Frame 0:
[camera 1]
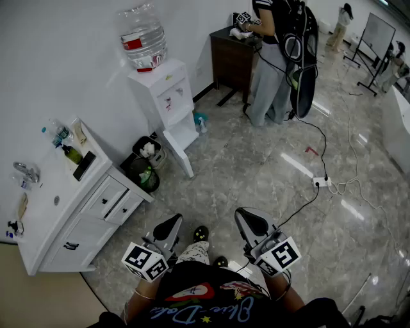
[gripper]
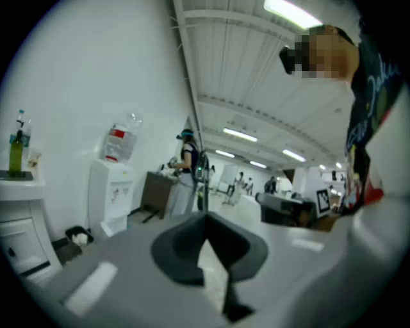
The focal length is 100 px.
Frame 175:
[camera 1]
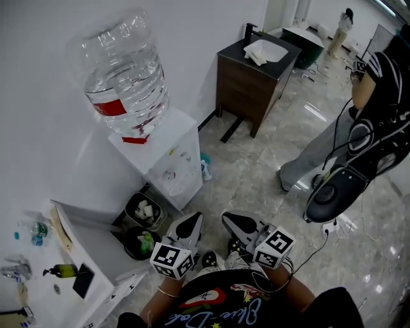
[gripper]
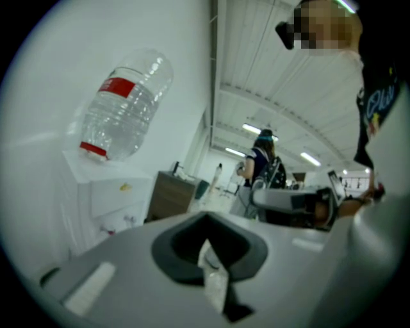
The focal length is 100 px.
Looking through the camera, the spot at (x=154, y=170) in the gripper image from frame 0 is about 1.67 m away.
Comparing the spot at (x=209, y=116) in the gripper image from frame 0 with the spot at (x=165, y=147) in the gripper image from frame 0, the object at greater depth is the spot at (x=209, y=116) in the gripper image from frame 0.
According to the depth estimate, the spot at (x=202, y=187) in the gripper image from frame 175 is 2.93 m from the camera.
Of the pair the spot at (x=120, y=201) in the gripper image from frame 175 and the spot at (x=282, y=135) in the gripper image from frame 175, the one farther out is the spot at (x=282, y=135) in the gripper image from frame 175.
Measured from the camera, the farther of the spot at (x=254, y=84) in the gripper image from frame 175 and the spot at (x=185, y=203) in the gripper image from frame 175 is the spot at (x=254, y=84) in the gripper image from frame 175.
